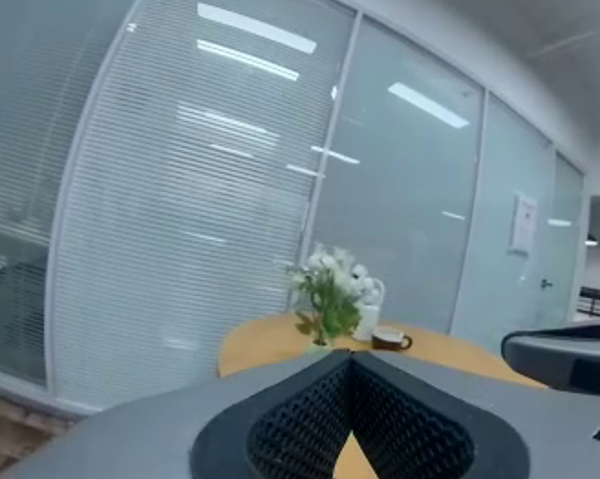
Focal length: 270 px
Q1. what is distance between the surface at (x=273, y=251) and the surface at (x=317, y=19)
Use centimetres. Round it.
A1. 123

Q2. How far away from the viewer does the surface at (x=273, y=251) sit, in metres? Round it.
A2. 1.26

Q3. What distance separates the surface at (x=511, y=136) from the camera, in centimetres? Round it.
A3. 164

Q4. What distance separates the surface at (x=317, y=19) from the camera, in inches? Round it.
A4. 47

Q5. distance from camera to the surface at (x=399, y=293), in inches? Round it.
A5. 57

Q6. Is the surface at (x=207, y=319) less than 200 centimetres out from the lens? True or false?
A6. True

